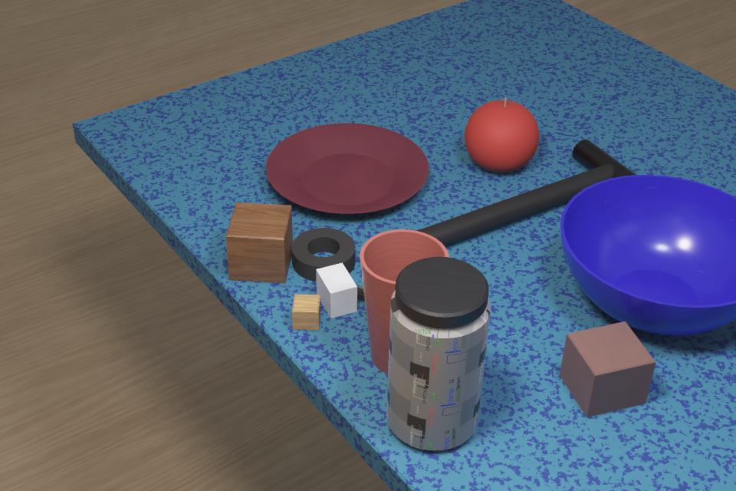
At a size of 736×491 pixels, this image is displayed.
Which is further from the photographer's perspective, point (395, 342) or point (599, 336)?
point (599, 336)

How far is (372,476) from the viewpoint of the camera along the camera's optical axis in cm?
162.9

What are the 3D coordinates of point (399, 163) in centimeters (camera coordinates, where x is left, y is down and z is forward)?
(-3.5, -9.1, 118.1)

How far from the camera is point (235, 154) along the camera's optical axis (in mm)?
1207

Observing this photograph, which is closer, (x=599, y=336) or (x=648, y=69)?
(x=599, y=336)

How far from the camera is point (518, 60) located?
1.393 m

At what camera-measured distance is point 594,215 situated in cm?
104.4

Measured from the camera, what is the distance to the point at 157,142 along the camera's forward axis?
1225 millimetres

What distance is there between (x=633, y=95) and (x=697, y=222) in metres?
0.323

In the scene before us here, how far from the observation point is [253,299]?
3.314 ft

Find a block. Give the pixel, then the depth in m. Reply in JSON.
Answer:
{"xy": [336, 290], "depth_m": 0.976}

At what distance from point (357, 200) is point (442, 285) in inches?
13.75

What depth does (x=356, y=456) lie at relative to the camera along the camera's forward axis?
1658 mm

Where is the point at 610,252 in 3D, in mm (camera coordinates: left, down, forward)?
(-239, 7, 1050)

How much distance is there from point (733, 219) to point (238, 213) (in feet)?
1.557

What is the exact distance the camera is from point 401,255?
36.30 inches

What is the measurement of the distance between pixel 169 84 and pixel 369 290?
5.918 feet
